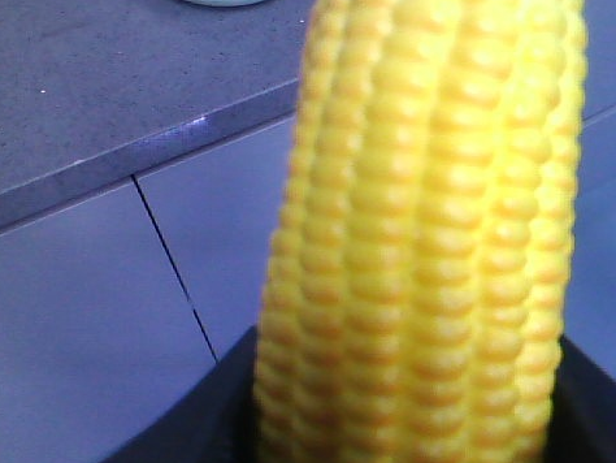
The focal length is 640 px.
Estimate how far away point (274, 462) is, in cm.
9.5
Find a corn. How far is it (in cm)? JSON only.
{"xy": [407, 358], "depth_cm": 8.5}
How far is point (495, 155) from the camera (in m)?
0.087
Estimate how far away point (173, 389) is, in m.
0.995
